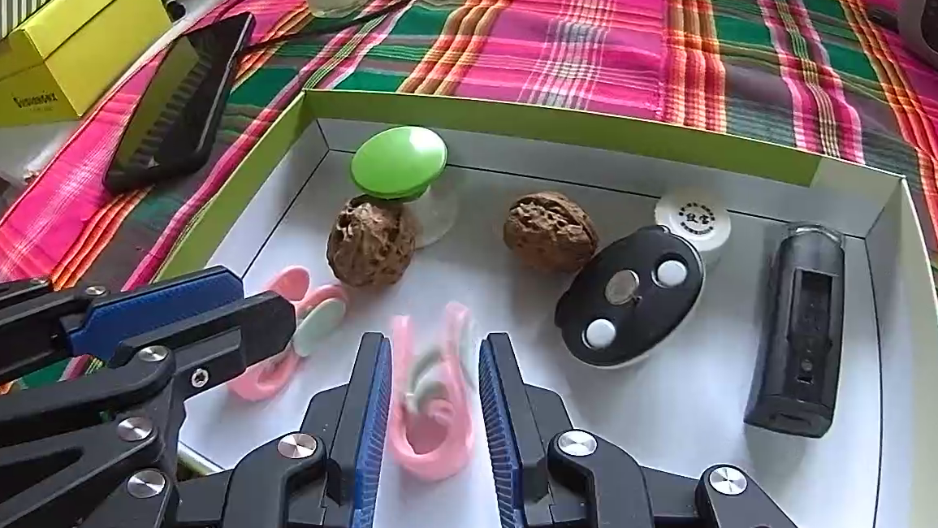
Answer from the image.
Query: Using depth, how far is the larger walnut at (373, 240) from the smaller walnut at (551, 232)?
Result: approximately 2.1 inches
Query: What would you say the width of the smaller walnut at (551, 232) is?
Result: approximately 1.2 inches
